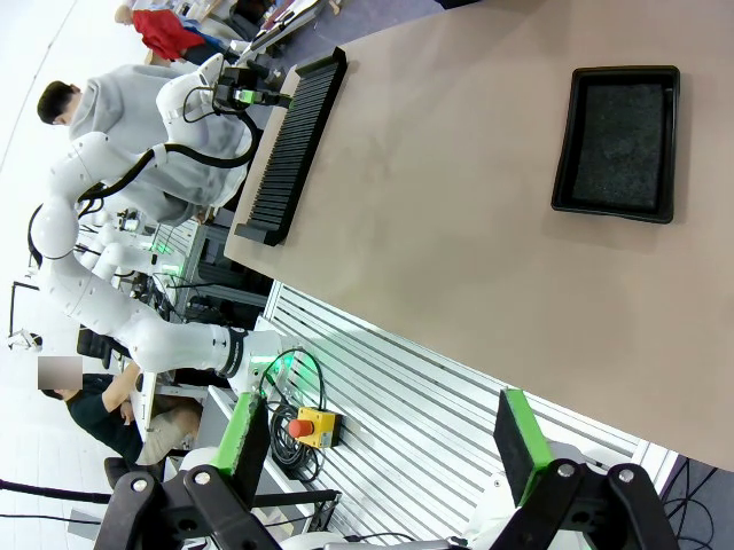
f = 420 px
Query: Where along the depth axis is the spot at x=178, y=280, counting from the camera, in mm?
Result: About 1897 mm
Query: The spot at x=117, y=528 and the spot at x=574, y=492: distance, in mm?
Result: About 105 mm
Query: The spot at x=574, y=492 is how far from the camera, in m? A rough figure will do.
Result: About 0.08 m
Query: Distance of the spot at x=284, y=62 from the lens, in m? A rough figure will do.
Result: About 3.46 m
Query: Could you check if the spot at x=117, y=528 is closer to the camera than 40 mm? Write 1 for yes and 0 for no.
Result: 0
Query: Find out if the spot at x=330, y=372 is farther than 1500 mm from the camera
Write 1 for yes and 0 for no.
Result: 0
